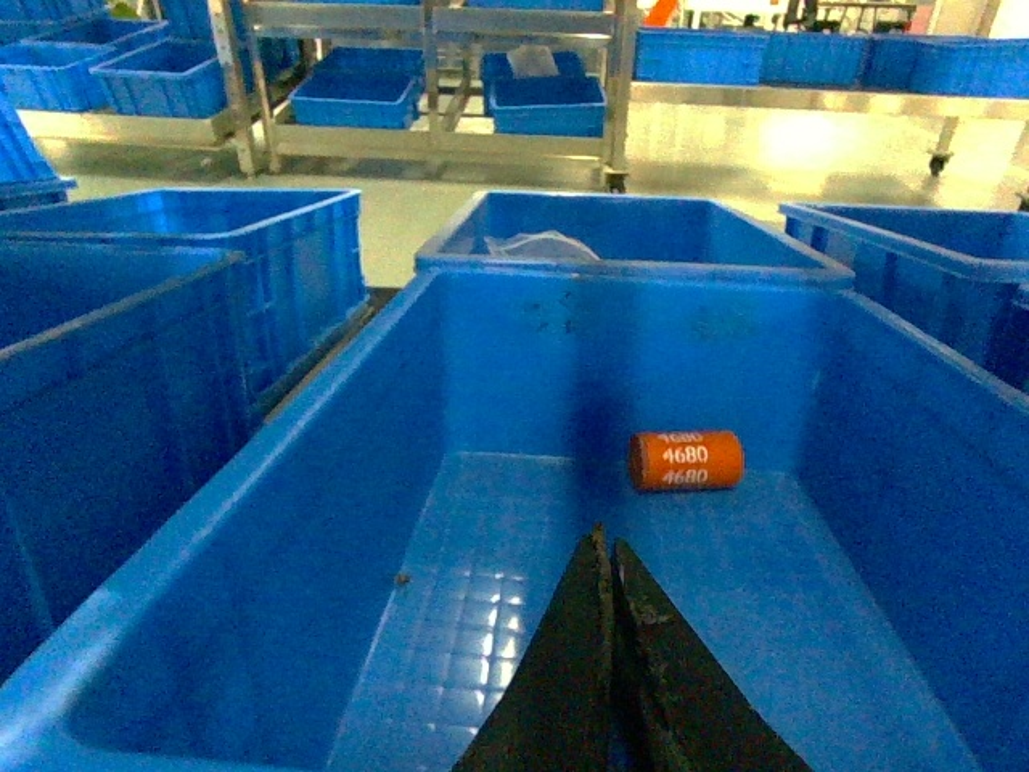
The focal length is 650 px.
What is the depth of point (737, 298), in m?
0.483
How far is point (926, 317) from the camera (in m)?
0.569
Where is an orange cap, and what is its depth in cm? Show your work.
Pixel: (688, 462)
Edge pixels: (631, 461), (743, 461)
Apparent size = 743 - 631 = 112 px
Physical size: about 8.6 cm
Distance = focal length * physical size / apparent size = 650 * 8.6 / 112 = 49.9 cm
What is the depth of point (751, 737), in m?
0.063
